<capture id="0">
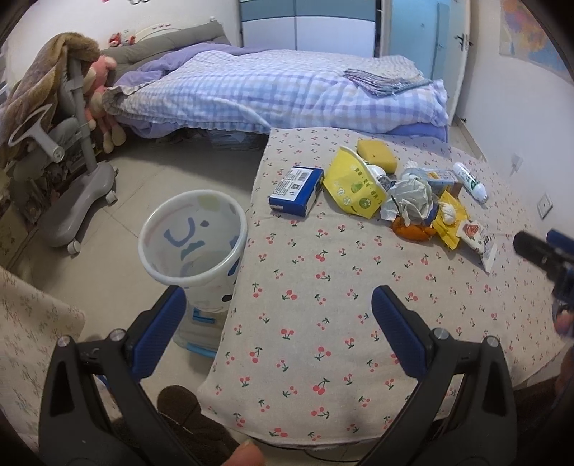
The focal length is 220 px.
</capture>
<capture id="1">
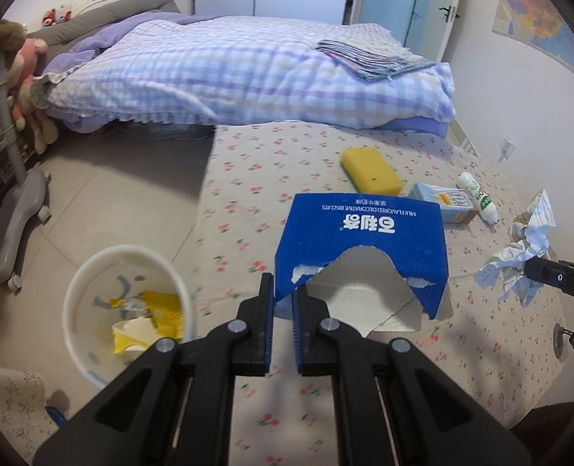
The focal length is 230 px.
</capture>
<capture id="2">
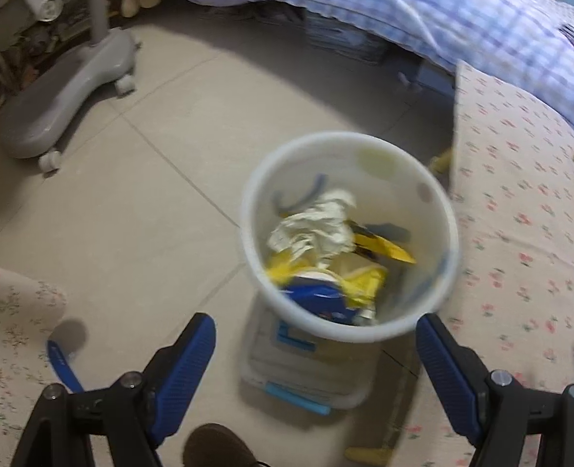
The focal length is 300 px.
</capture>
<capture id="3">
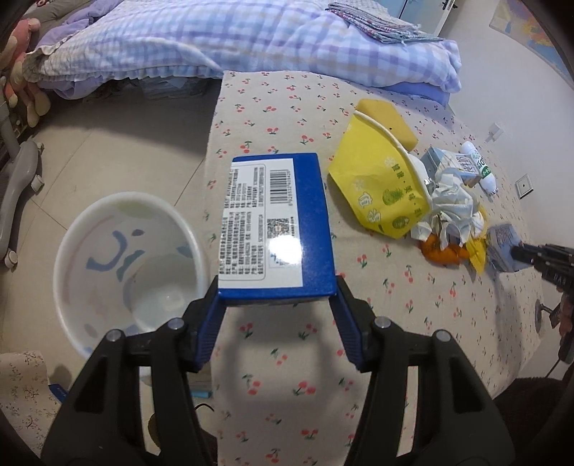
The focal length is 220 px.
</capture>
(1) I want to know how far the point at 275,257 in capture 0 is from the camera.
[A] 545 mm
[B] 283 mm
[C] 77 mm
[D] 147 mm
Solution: [B] 283 mm
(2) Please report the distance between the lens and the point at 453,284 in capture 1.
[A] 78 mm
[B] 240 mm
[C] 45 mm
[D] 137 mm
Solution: [B] 240 mm
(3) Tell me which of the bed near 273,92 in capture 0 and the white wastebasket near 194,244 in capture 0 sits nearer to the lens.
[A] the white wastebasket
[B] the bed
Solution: [A] the white wastebasket
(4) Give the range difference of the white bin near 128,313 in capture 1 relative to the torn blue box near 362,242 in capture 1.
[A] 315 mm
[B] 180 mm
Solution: [B] 180 mm
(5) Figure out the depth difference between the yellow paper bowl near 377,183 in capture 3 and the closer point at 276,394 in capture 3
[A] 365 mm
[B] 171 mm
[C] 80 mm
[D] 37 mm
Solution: [D] 37 mm
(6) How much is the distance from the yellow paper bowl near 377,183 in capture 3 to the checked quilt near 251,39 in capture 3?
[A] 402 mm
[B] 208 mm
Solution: [A] 402 mm
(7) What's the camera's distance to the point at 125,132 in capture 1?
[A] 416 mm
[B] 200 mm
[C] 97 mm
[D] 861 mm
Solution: [D] 861 mm
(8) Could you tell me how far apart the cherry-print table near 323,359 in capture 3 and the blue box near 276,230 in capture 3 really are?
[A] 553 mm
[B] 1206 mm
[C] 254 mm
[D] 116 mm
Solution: [D] 116 mm
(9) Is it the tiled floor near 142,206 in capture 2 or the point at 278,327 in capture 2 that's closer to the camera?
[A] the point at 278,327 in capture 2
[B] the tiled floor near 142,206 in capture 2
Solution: [A] the point at 278,327 in capture 2
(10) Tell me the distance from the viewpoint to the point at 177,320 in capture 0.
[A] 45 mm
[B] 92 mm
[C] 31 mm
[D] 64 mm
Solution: [B] 92 mm
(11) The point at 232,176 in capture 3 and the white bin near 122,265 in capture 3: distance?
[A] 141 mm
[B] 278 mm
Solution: [B] 278 mm
